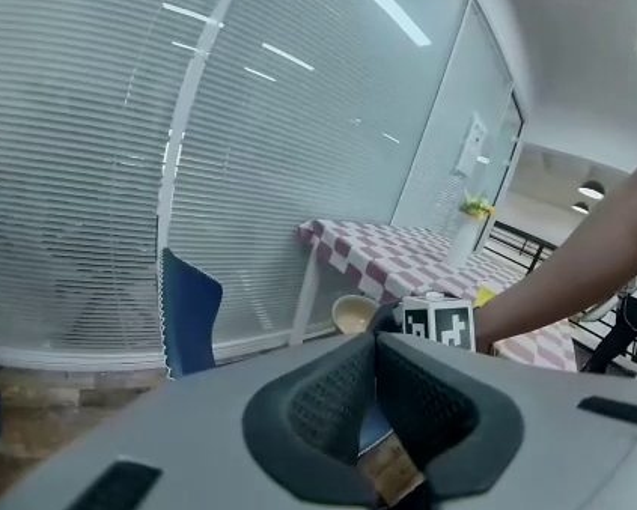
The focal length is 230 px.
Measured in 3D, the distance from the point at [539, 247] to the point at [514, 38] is 2583 millimetres.
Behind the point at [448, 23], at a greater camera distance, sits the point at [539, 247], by 1305 millimetres.
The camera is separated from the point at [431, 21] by 745 millimetres.
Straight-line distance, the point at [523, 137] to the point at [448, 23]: 2348 millimetres.
